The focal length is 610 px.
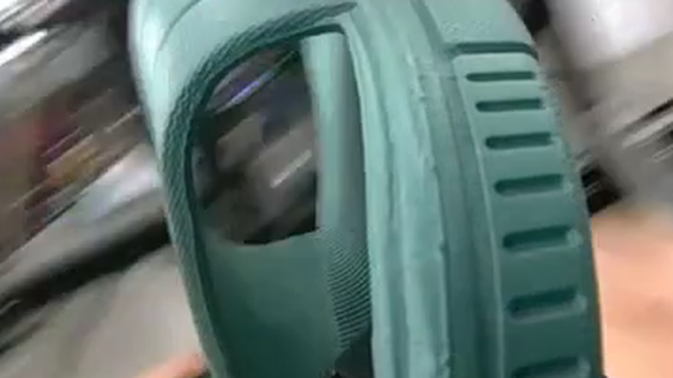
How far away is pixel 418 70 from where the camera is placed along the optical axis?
0.076 metres

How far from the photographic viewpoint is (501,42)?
0.078 metres

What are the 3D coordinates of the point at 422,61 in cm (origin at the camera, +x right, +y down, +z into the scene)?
(1.1, -1.6, 7.7)

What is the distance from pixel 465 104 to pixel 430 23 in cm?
1.4

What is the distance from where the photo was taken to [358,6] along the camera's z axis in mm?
88

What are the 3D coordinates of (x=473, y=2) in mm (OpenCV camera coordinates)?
(19, -25, 83)

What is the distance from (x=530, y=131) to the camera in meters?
0.071

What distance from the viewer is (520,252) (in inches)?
2.53

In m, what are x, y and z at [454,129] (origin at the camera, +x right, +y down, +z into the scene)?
(0.014, -0.007, 0.071)

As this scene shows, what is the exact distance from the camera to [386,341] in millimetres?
64

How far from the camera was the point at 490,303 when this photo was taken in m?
0.061

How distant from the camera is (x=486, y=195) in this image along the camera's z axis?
67 mm

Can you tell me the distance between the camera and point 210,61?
0.321 ft
